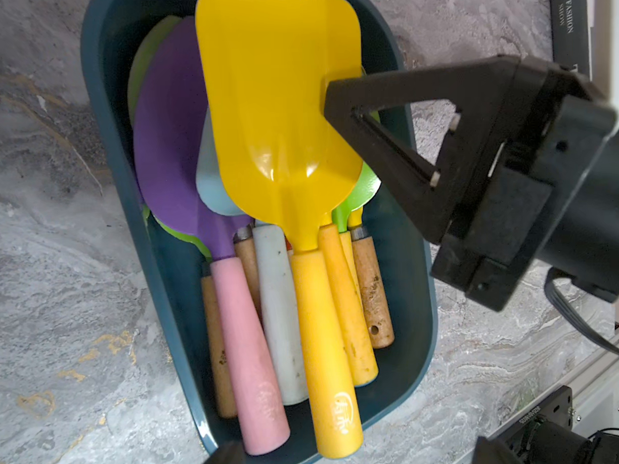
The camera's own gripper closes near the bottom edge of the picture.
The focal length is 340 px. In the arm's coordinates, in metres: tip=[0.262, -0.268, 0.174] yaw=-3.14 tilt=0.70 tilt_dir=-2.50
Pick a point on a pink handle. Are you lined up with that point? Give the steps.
Pink handle: at (264, 428)
Spot straight below the gripper: (247, 348)
Offset right in the image: about 0.005 m
Offset up in the image: about -0.039 m
Image right, in the arm's axes = (cos(yaw), sin(yaw)) = (cos(-3.14), sin(-3.14)) = (-1.000, -0.002)
Image up, in the arm's axes = (-sin(yaw), cos(yaw)) = (0.002, -1.000)
Move = offset right * image right + offset up * image up = 0.005 * (-1.000, -0.002) + (-0.039) * (0.002, -1.000) = (-0.005, 0.039) m
Goal = tip + move = (0.262, -0.268) + (-0.005, 0.039) = (0.257, -0.229) m
Length of the move = sqrt((-0.005)^2 + 0.039^2) = 0.039 m
Lined up (within 0.02 m)? 0.039 >= 0.02, so no
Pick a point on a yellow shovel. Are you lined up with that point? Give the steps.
Yellow shovel: at (278, 45)
Spot straight below the gripper: (247, 348)
Offset right in the image: about 0.001 m
Offset up in the image: about 0.129 m
Image right, in the arm's axes = (cos(yaw), sin(yaw)) = (cos(-3.14), sin(-3.14)) = (-1.000, -0.002)
Image up, in the arm's axes = (-sin(yaw), cos(yaw)) = (0.002, -1.000)
Move = offset right * image right + offset up * image up = 0.001 * (-1.000, -0.002) + 0.129 * (0.002, -1.000) = (-0.001, -0.129) m
Goal = tip + move = (0.262, -0.268) + (-0.001, -0.129) = (0.261, -0.397) m
Length of the move = sqrt((-0.001)^2 + (-0.129)^2) = 0.129 m
Lined up (within 0.02 m)? 0.129 >= 0.02, so no
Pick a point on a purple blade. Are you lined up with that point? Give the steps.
Purple blade: at (170, 110)
Spot straight below the gripper: (247, 348)
Offset right in the image: about -0.033 m
Offset up in the image: about 0.114 m
Image right, in the arm's axes = (cos(yaw), sin(yaw)) = (cos(-3.14), sin(-3.14)) = (-1.000, -0.002)
Image up, in the arm's axes = (-sin(yaw), cos(yaw)) = (0.002, -1.000)
Move = offset right * image right + offset up * image up = -0.033 * (-1.000, -0.002) + 0.114 * (0.002, -1.000) = (0.033, -0.114) m
Goal = tip + move = (0.262, -0.268) + (0.033, -0.114) = (0.295, -0.382) m
Length of the move = sqrt(0.033^2 + (-0.114)^2) = 0.119 m
Lined up (within 0.02 m)? 0.119 >= 0.02, so no
